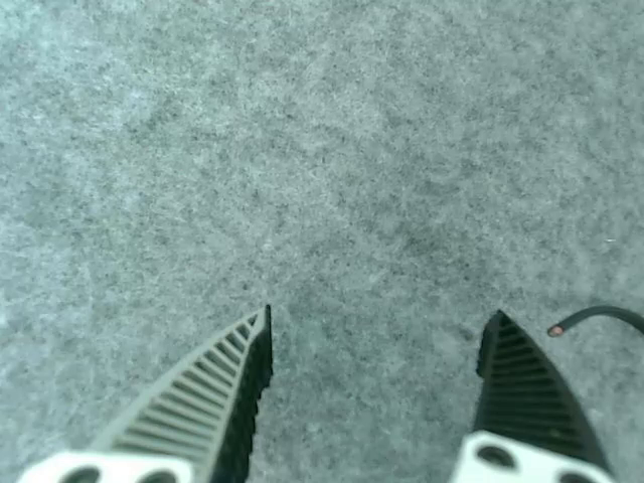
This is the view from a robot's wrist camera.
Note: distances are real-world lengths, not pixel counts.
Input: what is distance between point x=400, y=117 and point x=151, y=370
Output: 12.6 cm
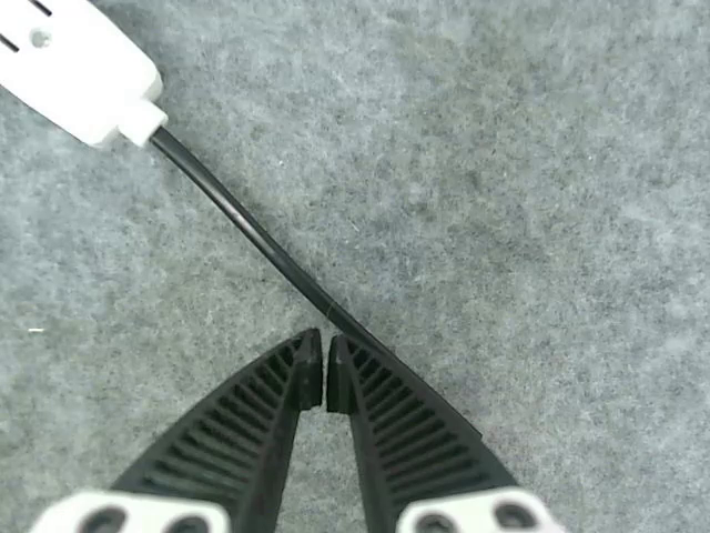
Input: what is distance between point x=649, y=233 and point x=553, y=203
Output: 3.7 cm
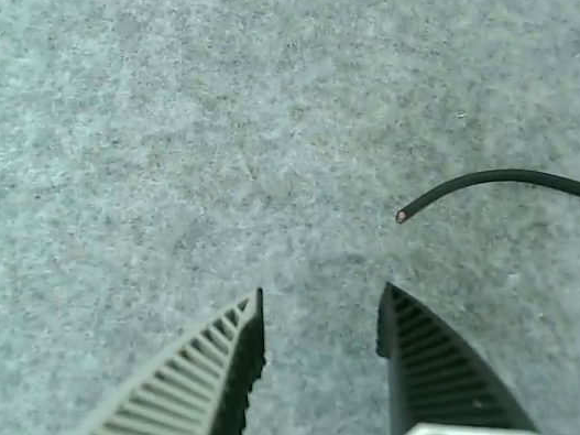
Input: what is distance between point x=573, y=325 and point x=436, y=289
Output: 5.1 cm
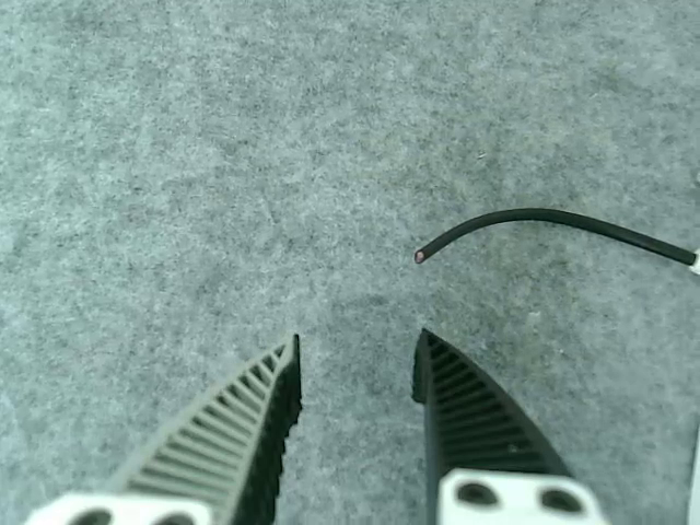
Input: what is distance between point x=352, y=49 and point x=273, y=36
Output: 3.5 cm
